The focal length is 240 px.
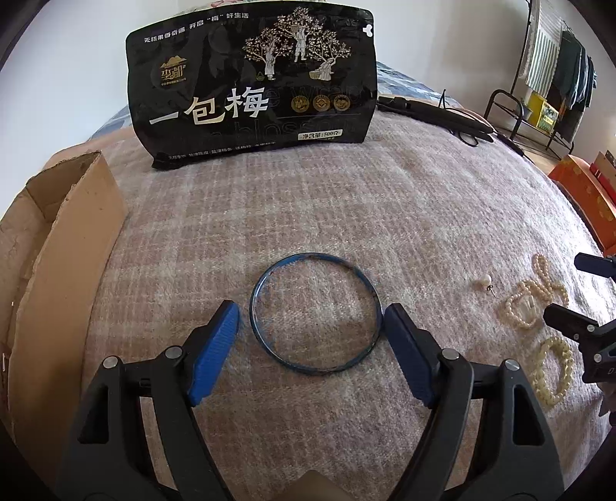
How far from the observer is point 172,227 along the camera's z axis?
0.502 feet

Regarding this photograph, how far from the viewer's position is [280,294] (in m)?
0.126

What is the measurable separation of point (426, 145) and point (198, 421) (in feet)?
1.076

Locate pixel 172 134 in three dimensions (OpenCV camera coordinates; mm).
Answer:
(-125, -99, 174)

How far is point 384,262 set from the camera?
141mm

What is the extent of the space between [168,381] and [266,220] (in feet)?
0.392

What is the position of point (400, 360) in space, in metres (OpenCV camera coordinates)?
(0.039, 0.050, 0.087)

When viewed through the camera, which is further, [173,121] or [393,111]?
[393,111]

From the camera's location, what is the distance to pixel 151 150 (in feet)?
0.603

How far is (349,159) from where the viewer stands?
21.3cm

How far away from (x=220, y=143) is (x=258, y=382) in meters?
0.196

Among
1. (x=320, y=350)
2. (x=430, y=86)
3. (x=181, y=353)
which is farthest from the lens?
(x=430, y=86)

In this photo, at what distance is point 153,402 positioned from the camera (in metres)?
0.047

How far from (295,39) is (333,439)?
0.276 meters

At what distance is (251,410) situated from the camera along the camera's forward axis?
0.087 meters

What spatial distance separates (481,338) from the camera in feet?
0.351

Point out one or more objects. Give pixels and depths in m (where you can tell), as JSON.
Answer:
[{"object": "cardboard box", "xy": [66, 247]}, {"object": "blue bangle", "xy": [315, 313]}, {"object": "pink checked blanket", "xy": [404, 216], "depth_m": 0.167}]

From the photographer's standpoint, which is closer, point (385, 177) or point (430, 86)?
point (385, 177)
